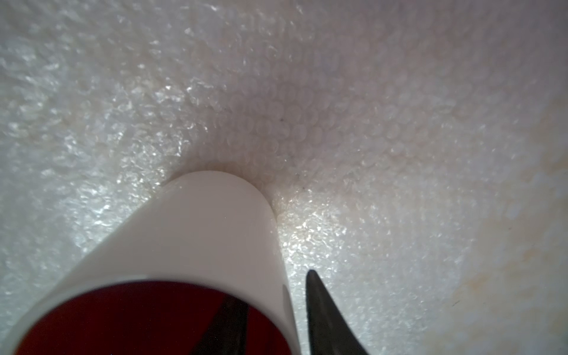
[request] Between the spot at x=398, y=262 and the spot at x=367, y=95, which is further from where the shot was taken? Reply in plain English.
[reply] Between the spot at x=367, y=95 and the spot at x=398, y=262, the object deeper in the scene is the spot at x=398, y=262.
[request] What distance separates the spot at x=355, y=37 from the camera in cm? Reply in plain English.
[reply] In this image, the depth of the spot at x=355, y=37 is roughly 10.9 cm.
[request] How far do you reckon the spot at x=85, y=90 is from the spot at x=367, y=95 in cm? Reply in plain English.
[reply] The distance from the spot at x=85, y=90 to the spot at x=367, y=95 is 15.5 cm.
[request] Say the depth of the spot at x=411, y=65. Use cm. Reply in plain English.
[reply] Seen from the camera, the spot at x=411, y=65 lies at a depth of 11.6 cm.
[request] The spot at x=51, y=123 is how far from the camera in cm? Reply in plain English.
[reply] The spot at x=51, y=123 lies at roughly 10.7 cm from the camera.
[request] Judge whether the spot at x=111, y=194 lies more than 20 cm away from the camera.
[reply] Nope
[request] How far away does the spot at x=85, y=90 sit from the point where this was shot in cm? Reply in plain English.
[reply] The spot at x=85, y=90 is at a depth of 10.4 cm.
